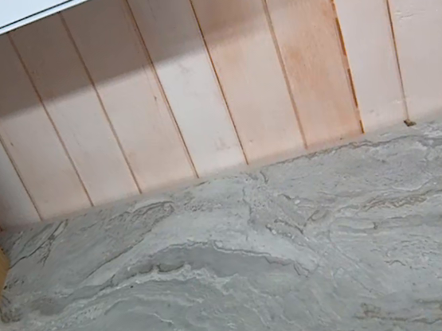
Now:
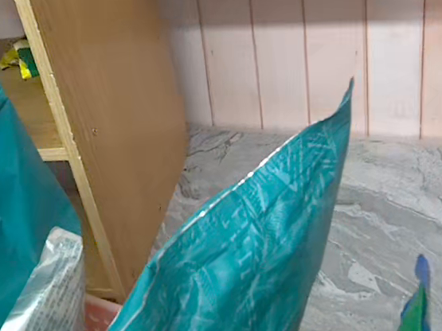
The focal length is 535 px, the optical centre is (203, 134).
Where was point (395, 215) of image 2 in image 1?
[227, 263]
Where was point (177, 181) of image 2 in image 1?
out of view
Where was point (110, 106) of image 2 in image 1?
out of view
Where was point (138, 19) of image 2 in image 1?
out of view
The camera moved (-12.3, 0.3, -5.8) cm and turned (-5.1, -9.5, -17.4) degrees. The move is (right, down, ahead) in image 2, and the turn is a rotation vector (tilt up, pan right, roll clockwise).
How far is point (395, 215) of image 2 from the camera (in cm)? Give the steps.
In image 1: (227, 263)
Lens distortion: small, but non-square pixels can throw off triangulation
Depth by eye ≈ 54.9 cm
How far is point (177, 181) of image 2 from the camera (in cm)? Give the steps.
In image 1: out of view, so can't triangulate
Depth by eye ≈ 65.0 cm
